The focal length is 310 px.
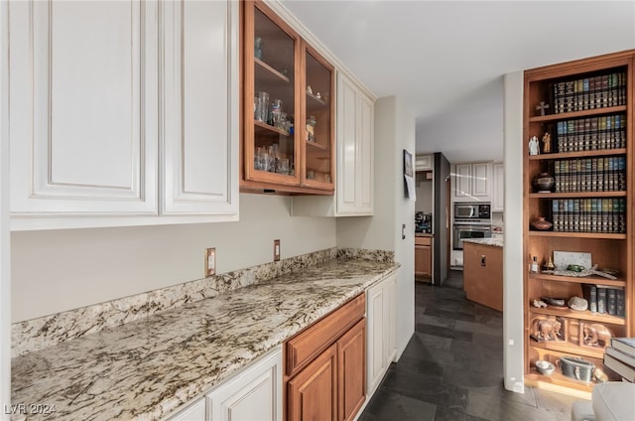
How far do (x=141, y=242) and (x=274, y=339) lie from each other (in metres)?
0.67

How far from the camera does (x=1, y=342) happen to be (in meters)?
0.51

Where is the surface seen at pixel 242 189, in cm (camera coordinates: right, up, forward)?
(-39, 11, 161)

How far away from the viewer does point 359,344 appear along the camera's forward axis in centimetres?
195

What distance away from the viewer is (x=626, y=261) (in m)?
2.11

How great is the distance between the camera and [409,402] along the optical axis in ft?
7.16

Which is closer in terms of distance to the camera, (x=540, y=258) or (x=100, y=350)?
(x=100, y=350)

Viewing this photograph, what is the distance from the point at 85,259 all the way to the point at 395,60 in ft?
6.72

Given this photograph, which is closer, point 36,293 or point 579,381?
point 36,293

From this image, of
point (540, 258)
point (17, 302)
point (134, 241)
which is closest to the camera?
point (17, 302)

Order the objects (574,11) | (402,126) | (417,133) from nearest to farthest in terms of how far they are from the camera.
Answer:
(574,11)
(402,126)
(417,133)

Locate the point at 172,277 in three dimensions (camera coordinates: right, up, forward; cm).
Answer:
(-65, -30, 138)

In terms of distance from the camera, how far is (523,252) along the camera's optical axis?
2346 millimetres

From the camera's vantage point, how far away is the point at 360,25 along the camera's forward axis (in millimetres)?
1701

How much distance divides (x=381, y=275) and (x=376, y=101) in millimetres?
1578

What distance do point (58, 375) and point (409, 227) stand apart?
9.48 ft

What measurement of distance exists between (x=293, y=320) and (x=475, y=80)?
7.59 feet

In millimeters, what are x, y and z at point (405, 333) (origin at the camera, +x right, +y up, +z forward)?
(863, -1205, 3041)

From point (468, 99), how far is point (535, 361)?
2.28m

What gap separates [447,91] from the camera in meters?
2.66

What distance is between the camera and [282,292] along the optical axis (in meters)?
1.66

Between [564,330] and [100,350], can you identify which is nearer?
[100,350]

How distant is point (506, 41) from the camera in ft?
6.09
